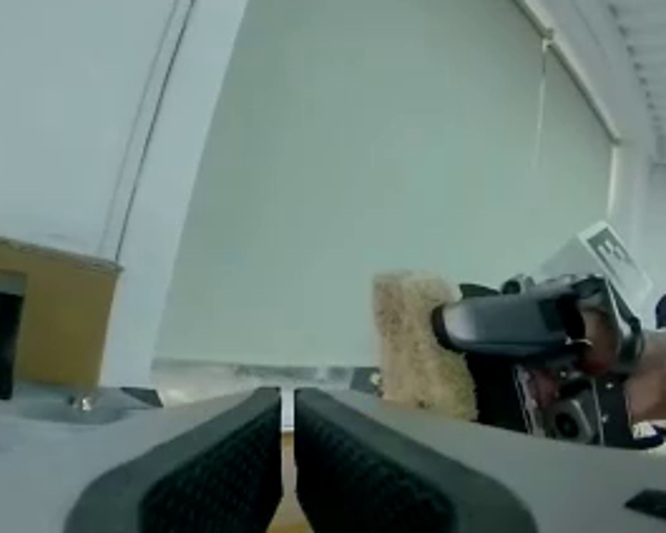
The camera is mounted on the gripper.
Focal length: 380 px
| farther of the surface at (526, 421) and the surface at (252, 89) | the surface at (252, 89) |
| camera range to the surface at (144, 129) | 55.3cm |
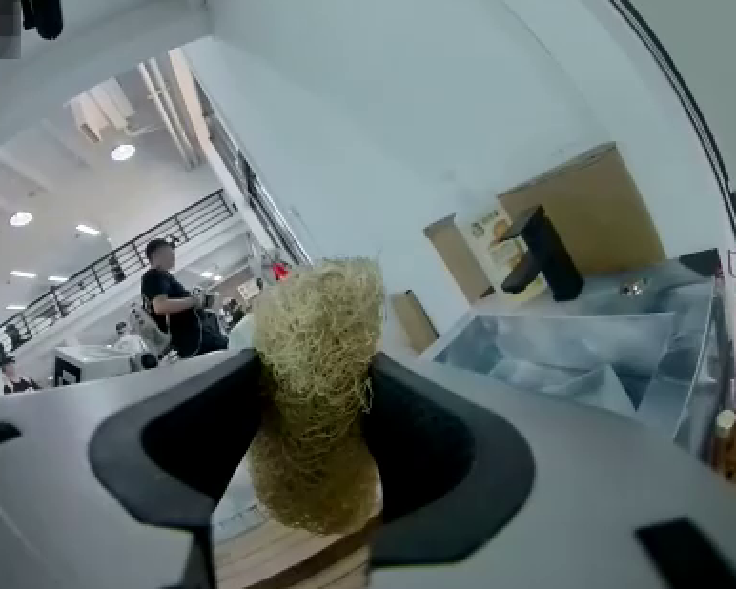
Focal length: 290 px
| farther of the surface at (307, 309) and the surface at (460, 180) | the surface at (460, 180) |
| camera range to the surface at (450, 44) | 42.4cm |
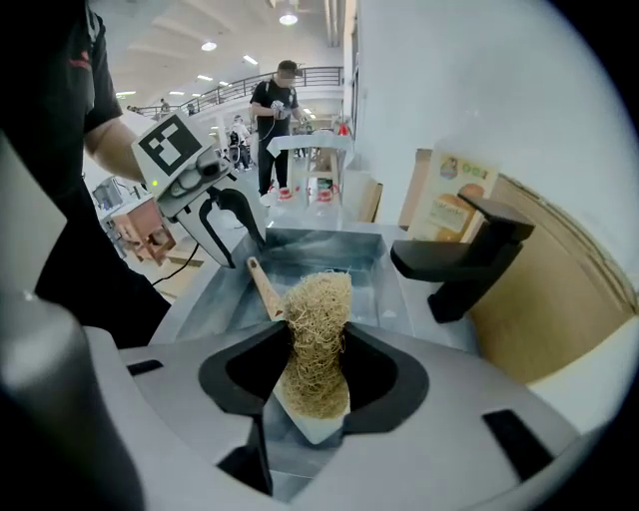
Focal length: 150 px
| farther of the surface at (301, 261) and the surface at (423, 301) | the surface at (301, 261) |
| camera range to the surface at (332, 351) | 9.2cm |
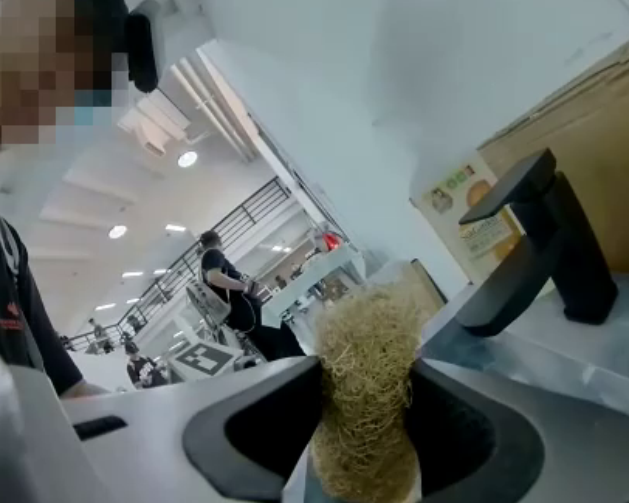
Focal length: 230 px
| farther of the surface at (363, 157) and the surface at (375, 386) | the surface at (363, 157) |
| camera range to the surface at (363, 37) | 32.9cm |
